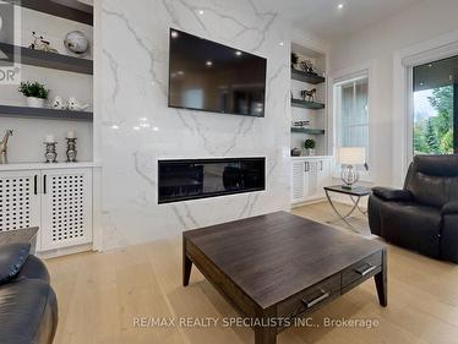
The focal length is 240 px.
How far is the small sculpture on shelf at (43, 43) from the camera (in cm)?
235.9
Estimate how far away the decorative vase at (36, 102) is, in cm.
228.3
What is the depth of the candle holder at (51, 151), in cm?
242.6
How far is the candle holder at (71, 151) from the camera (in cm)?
252.3
